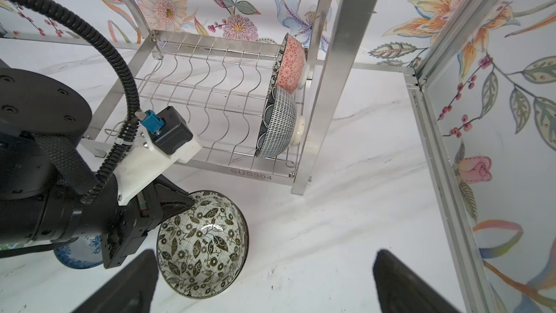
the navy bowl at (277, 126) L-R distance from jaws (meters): right: 0.022
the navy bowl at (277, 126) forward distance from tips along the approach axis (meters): 0.217
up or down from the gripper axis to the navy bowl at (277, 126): down
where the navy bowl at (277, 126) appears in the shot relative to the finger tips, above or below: above
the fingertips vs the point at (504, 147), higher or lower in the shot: lower
